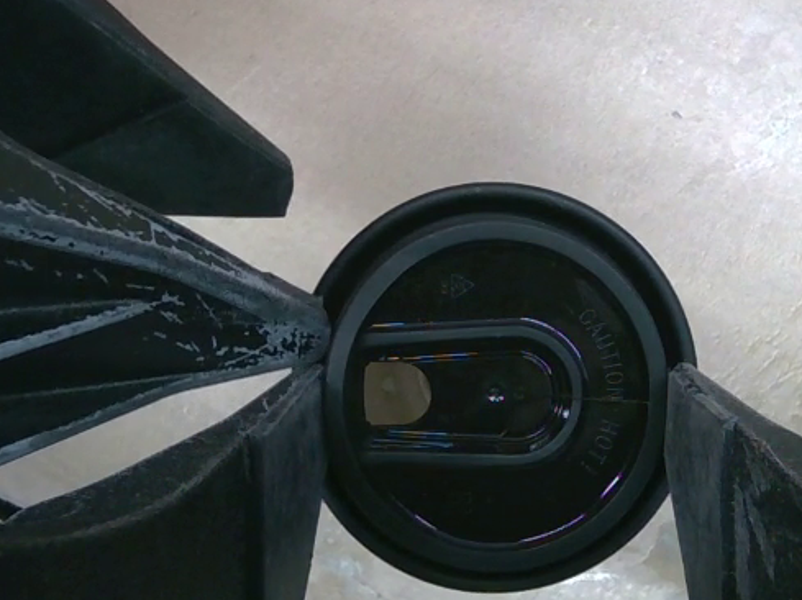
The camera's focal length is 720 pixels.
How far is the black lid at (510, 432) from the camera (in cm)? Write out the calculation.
Real size ≈ 8.4 cm
Edges: (499, 186), (518, 589)
Size in pixels = √((518 − 499)² + (589 − 186)²) = 403 px
Distance = focal length × real size ÷ size in pixels = 720 × 8.4 ÷ 403 = 15.0 cm
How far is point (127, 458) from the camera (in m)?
0.260
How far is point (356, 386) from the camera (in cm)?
14.3
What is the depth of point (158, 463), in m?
0.093
